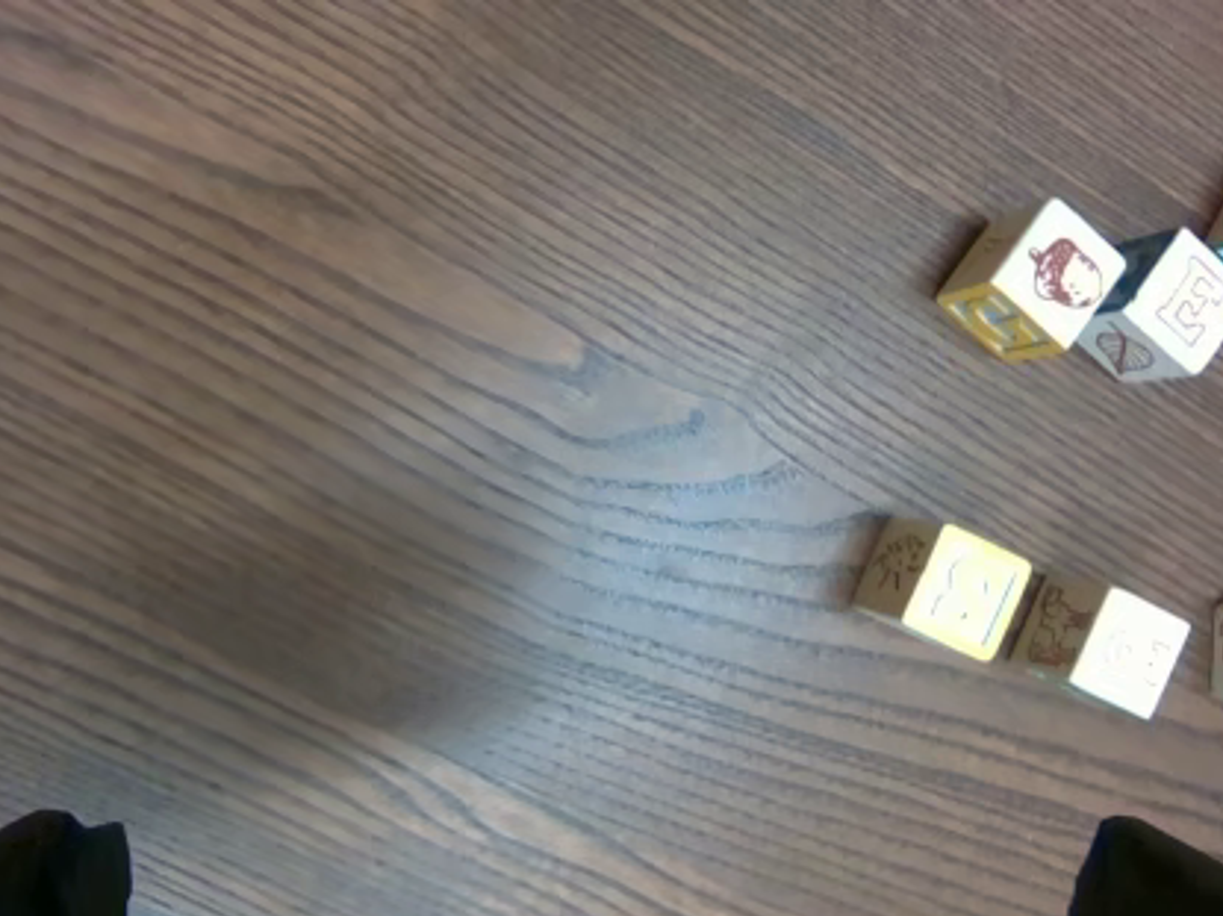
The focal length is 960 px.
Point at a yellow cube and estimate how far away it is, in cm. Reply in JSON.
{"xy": [944, 584], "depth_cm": 26.1}
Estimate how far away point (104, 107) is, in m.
0.244
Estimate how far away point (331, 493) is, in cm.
26.1
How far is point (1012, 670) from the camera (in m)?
0.302
